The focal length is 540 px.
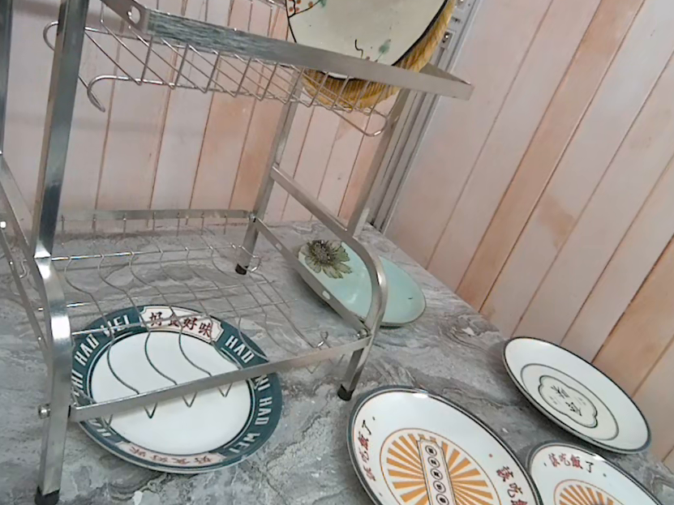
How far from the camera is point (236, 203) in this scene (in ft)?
2.849

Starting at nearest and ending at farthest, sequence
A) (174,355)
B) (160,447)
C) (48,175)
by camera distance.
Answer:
(48,175), (160,447), (174,355)

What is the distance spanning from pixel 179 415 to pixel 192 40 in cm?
32.7

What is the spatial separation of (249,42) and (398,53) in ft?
0.585

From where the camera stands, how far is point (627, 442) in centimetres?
72.0

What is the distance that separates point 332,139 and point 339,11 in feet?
1.432

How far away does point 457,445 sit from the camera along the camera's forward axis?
599 mm

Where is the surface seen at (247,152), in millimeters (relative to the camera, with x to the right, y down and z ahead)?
(-143, -146, 838)

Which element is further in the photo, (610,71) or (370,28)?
(610,71)

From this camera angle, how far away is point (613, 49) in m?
0.813

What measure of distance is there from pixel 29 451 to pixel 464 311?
2.122 feet

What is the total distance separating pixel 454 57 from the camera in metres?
0.981

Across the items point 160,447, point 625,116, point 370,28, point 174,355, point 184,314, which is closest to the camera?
point 160,447

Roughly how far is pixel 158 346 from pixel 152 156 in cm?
29.5

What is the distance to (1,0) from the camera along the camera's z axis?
0.400 meters

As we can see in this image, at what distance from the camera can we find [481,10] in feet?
3.101

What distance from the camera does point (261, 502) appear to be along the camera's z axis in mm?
457

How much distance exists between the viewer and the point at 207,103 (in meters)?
0.752

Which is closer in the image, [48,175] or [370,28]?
[48,175]

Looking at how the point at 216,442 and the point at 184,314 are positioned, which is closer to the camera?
the point at 216,442

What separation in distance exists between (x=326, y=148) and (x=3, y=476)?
68.0 cm

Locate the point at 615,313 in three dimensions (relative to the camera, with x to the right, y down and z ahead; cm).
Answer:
(40.7, 8.2, 83.6)

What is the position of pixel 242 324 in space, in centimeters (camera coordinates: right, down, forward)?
(-11.5, 7.9, 64.5)
